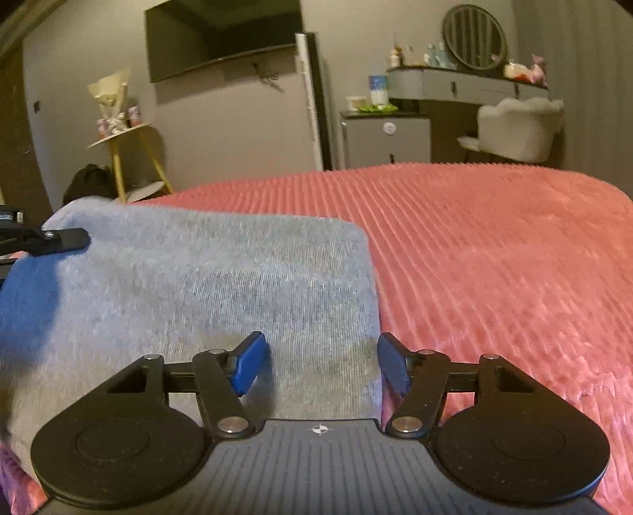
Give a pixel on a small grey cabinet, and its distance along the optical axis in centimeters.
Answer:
[385,138], 127.0 centimeters

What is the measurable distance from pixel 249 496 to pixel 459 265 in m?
0.255

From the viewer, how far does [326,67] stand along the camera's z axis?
1.373 m

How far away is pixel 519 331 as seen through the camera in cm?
16.9

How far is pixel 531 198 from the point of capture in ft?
1.198

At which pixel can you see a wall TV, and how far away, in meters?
[222, 35], 1.230 meters

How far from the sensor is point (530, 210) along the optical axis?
0.334 meters

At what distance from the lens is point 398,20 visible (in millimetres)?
1186

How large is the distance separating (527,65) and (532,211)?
68.11 inches

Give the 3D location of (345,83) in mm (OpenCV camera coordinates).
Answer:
(156, -1029, 1424)

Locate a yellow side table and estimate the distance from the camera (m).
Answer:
(118, 169), 1.350 m

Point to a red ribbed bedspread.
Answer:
(494, 258)

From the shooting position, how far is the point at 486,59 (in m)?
1.247

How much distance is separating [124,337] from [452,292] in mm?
232

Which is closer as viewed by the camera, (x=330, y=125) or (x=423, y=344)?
(x=423, y=344)

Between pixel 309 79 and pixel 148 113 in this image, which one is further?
pixel 148 113

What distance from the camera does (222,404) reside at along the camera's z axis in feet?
0.215

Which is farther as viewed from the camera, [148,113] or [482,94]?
[148,113]

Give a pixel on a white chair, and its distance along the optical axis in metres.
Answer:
[518, 126], 0.974 metres

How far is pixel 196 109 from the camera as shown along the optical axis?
1.549 meters

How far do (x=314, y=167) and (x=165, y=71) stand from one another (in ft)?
3.769

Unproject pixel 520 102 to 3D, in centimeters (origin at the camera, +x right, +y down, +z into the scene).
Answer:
(88.8, -72.2, 91.3)
